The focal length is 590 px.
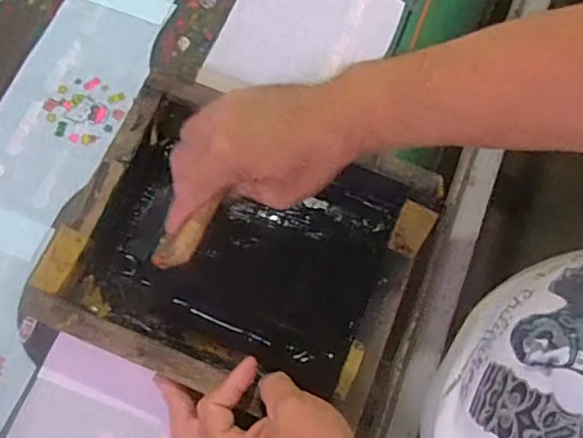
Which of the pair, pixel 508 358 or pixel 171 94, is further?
pixel 171 94

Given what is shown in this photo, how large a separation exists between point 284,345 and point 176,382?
0.101 meters

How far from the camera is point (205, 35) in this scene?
0.630 meters

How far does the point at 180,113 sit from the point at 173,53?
87mm

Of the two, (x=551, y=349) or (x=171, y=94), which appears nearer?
(x=551, y=349)

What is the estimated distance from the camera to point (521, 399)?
34.5 cm

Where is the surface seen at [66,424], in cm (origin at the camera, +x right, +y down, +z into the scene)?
(-18.5, 16.9, 48.3)

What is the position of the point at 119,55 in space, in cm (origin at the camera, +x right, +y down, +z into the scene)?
(-17.8, -16.9, 62.2)

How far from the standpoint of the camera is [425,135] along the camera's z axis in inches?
15.79

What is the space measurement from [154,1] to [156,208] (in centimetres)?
24.4

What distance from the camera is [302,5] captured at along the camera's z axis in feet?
2.109

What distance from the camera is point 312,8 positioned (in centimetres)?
64.5

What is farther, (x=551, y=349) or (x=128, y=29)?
(x=128, y=29)

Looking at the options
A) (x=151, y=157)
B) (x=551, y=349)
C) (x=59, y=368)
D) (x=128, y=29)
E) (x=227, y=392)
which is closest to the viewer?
(x=551, y=349)

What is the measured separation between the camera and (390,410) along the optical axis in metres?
0.472

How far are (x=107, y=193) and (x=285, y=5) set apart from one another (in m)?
0.285

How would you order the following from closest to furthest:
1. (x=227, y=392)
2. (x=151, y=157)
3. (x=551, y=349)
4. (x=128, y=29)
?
1. (x=551, y=349)
2. (x=227, y=392)
3. (x=151, y=157)
4. (x=128, y=29)

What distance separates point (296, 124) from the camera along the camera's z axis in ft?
1.353

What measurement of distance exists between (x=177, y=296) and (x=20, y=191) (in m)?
0.182

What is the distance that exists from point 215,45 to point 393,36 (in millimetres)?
190

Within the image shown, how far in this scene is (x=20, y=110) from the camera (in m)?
0.590

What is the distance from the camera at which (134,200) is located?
547 mm

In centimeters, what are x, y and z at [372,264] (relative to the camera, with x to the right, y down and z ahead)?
(7.4, 4.2, 54.1)
